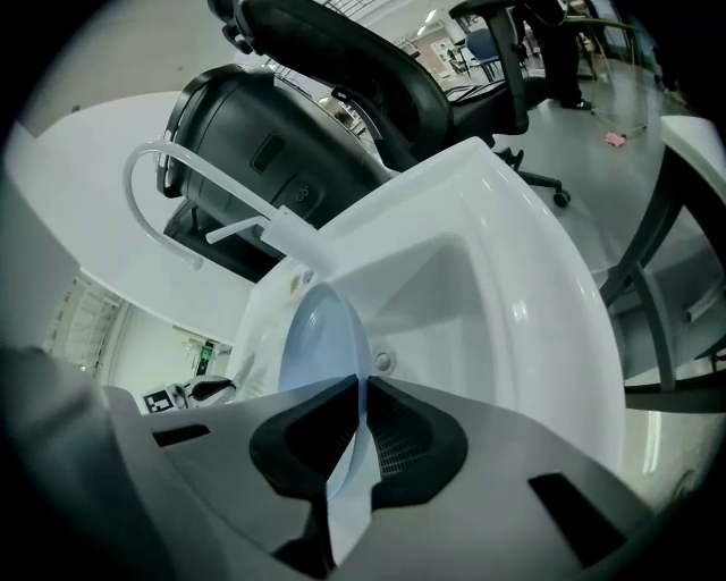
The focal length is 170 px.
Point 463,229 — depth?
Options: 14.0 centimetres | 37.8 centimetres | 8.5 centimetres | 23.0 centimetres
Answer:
14.0 centimetres
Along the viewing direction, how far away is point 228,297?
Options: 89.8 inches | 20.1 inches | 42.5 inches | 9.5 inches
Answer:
20.1 inches
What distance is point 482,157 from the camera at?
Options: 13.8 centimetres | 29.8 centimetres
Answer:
13.8 centimetres
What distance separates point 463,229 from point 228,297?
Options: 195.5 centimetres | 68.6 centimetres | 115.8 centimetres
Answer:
68.6 centimetres
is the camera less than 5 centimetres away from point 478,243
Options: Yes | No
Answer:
No
